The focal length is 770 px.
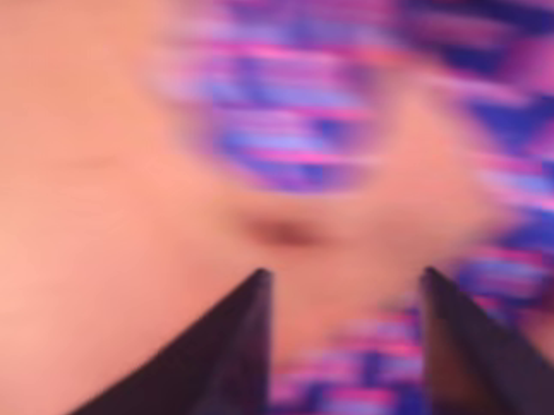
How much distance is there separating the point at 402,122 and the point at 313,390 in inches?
6.80

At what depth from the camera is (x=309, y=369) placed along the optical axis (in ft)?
1.109

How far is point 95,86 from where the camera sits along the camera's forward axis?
47.3cm

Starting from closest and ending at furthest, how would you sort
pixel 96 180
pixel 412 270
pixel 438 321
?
pixel 438 321 → pixel 412 270 → pixel 96 180

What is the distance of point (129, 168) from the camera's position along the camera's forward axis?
429mm

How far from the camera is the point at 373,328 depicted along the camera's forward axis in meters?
0.352

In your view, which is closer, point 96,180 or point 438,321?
point 438,321

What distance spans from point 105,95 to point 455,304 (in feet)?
1.259

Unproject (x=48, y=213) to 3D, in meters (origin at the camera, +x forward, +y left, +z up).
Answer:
(0.413, 0.117, -0.002)

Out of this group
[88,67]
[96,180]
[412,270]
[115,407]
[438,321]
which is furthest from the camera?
[88,67]

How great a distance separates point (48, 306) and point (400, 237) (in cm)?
17.0

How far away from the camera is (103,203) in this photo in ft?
1.362

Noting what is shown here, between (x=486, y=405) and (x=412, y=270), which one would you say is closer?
(x=486, y=405)

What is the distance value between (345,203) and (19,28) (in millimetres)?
258

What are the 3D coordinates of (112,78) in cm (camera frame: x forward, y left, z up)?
(47.6, 10.0, 7.9)

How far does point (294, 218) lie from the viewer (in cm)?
39.9

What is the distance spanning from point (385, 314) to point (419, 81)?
0.162 meters

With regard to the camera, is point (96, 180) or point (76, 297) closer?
point (76, 297)

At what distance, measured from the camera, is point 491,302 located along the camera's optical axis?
13.41 inches

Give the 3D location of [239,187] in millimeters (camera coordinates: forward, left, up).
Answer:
(414, 20, 11)

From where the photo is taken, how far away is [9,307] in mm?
379

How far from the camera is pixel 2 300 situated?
382 mm
